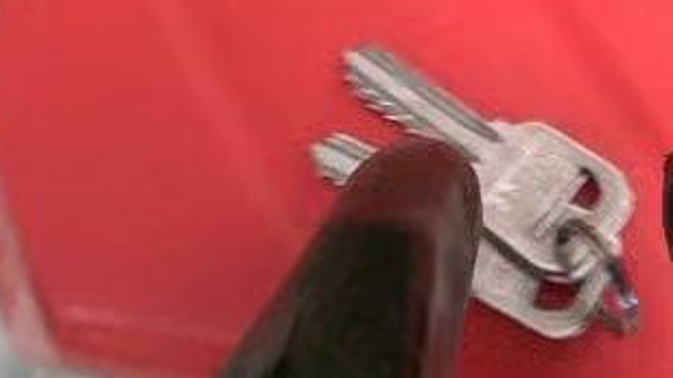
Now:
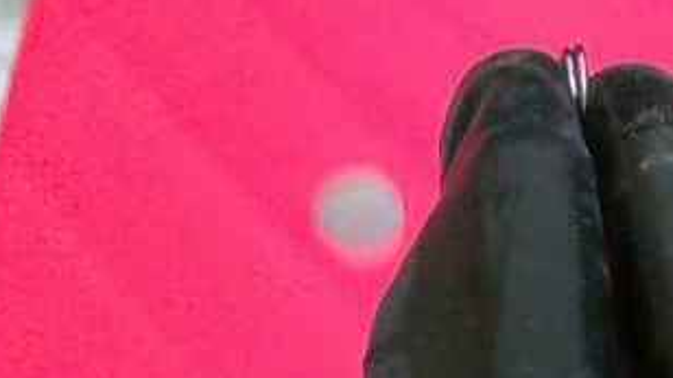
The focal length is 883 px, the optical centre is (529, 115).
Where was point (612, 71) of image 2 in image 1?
on the gripper
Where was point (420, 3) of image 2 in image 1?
out of view
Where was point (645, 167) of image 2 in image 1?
on the gripper
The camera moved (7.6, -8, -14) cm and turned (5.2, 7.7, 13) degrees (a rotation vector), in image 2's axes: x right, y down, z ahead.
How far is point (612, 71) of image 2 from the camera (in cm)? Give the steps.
Same point in image 1: it moves with the camera, so can't triangulate
Estimated depth ≈ 8.9 cm
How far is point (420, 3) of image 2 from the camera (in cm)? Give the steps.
Same point in image 1: out of view, so can't triangulate
Estimated depth ≈ 34.5 cm
